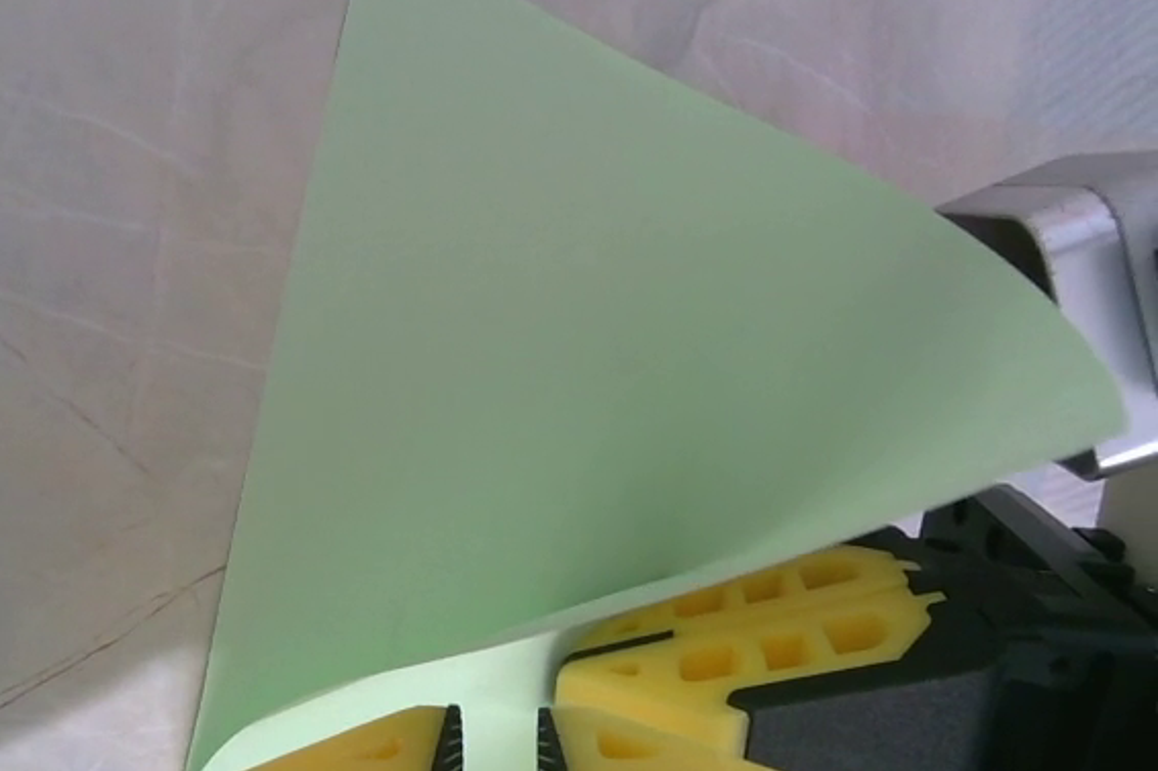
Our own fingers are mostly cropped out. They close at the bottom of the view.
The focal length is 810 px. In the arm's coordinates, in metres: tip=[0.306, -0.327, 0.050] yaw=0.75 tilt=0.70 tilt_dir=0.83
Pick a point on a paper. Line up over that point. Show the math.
Paper: pixel (627, 358)
Where the gripper would land: (363, 629)
Gap right in the image: about 0.046 m
Gap up in the image: about 0.032 m
Image right, in the arm's axes = (cos(yaw), sin(yaw)) = (cos(0.75), sin(0.75)) = (0.732, 0.682)
Image up, in the arm's axes = (-sin(yaw), cos(yaw)) = (-0.682, 0.732)
Move = gap right * image right + gap up * image up = 0.046 * (0.732, 0.682) + 0.032 * (-0.682, 0.732) = (0.012, 0.055) m
Target = tip + move = (0.306, -0.327) + (0.012, 0.055) = (0.318, -0.272) m
Distance to move = sqrt(0.012^2 + 0.055^2) = 0.056 m
Lined up before moving (within 0.02 m)? 0.056 >= 0.02, so no
